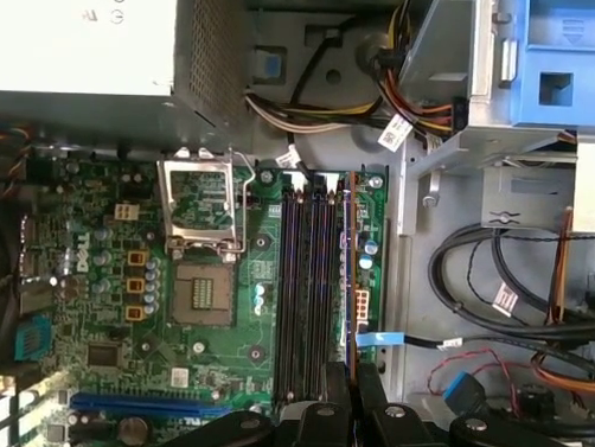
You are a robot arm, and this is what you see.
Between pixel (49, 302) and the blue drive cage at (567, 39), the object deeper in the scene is pixel (49, 302).
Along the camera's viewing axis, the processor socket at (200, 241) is 31.2 centimetres out.
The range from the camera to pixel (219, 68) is 23.4 centimetres.
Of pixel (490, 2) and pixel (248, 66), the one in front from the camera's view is pixel (490, 2).
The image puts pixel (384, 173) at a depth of 31.3 centimetres.
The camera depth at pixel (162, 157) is 31.9 centimetres.
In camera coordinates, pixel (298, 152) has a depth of 32.0 centimetres.
